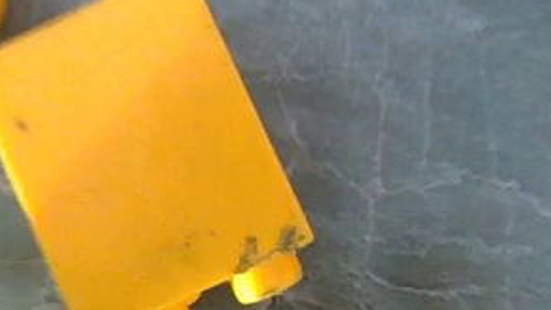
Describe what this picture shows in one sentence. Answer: A scuffed yellow-orange block-like object, with a small rounded piece sticking out near one corner, is seen on a grey surface with pale veins.
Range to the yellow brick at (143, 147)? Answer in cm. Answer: Roughly 9.2 cm.
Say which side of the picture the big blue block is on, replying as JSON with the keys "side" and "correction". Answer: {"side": "left", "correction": "The big block is yellow-orange, not blue."}
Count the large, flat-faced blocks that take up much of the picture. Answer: Just one
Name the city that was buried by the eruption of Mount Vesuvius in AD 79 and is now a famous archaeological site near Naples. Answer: The city was Pompeii.
